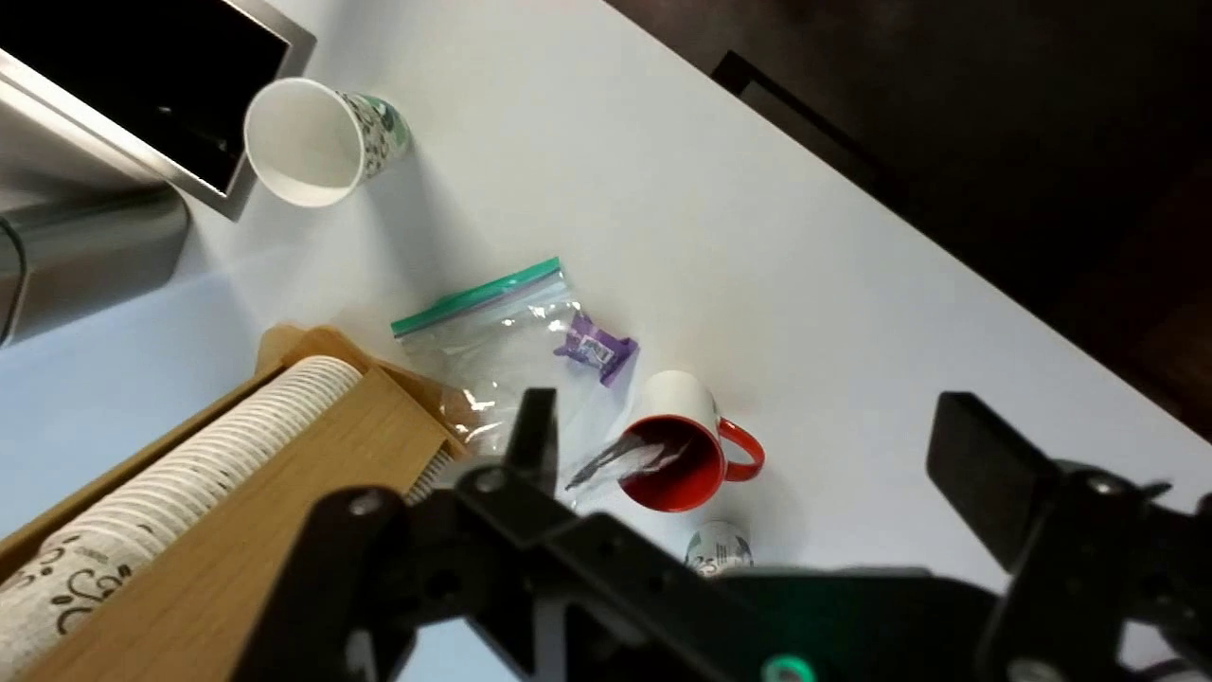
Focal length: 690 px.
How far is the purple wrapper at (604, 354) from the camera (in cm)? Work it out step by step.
Actual size ≈ 6.2 cm
Endpoints: (566, 331), (625, 367)
Size in pixels = √((625 − 566)² + (367 − 331)²) = 69 px
Distance from the camera = focal length × actual size / size in pixels = 690 × 6.2 / 69 = 62.0 cm
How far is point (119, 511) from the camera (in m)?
0.408
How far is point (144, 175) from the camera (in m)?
0.630
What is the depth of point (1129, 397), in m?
0.592
